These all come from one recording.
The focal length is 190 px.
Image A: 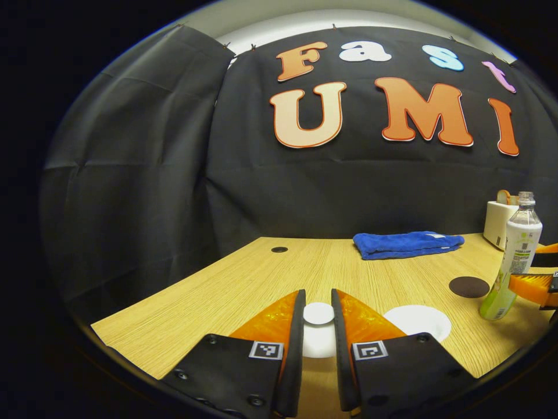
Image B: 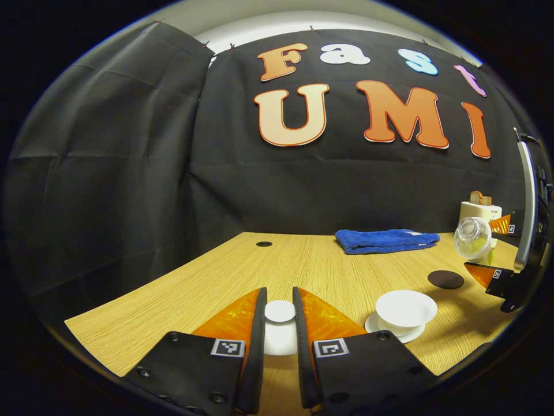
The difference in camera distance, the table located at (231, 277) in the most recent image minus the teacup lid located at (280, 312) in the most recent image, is 29 centimetres.
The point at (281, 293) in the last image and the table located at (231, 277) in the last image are 13 centimetres apart.
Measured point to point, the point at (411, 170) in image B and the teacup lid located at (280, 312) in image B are 72 centimetres apart.
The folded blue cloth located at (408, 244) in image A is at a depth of 46 centimetres.
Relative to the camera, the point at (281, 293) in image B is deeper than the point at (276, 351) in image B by 26 centimetres.
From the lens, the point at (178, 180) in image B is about 70 centimetres away.
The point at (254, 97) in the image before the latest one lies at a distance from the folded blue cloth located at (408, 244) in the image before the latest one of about 97 centimetres.
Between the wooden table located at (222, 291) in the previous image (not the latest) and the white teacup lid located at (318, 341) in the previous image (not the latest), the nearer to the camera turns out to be the white teacup lid.
